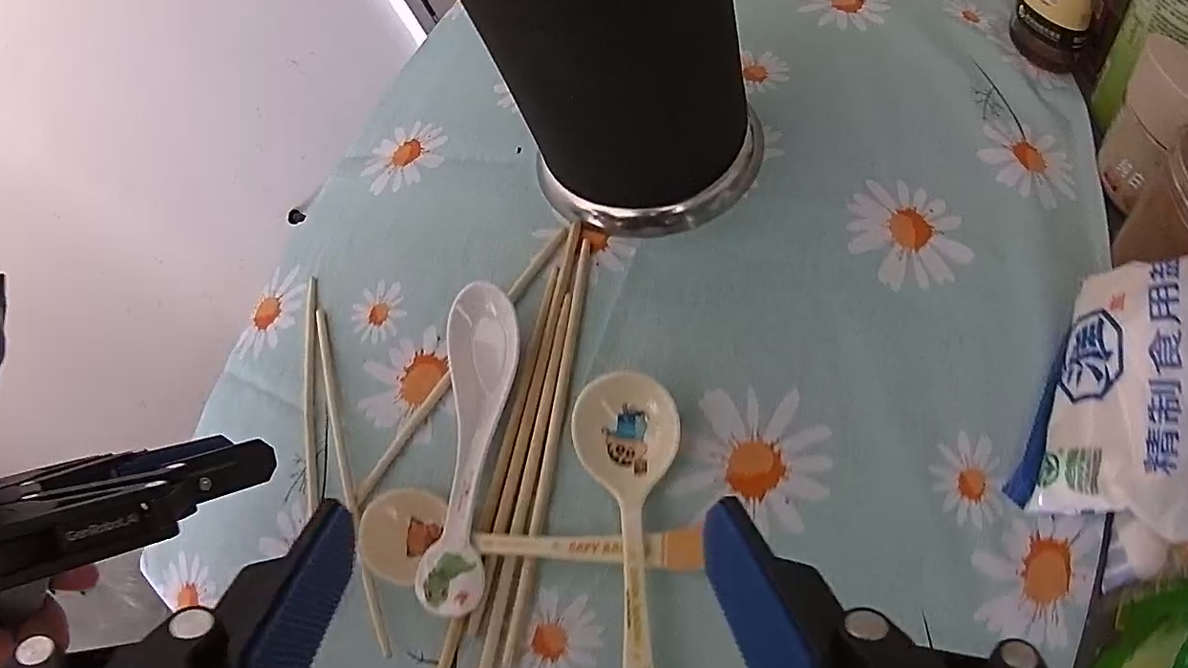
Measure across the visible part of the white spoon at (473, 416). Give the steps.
Real size ≈ 14.3 cm
Edges: (448, 619), (490, 283)
Size in pixels = sqrt((490 - 448)^2 + (619 - 283)^2) = 339 px
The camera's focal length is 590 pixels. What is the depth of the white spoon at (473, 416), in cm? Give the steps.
Distance from the camera = focal length * real size / size in pixels = 590 * 14.3 / 339 = 24.9 cm
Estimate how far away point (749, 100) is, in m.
0.280
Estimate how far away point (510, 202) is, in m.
0.307
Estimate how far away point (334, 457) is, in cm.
28.4
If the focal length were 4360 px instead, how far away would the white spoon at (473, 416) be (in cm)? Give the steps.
Distance from the camera = focal length * real size / size in pixels = 4360 * 14.3 / 339 = 183.9 cm
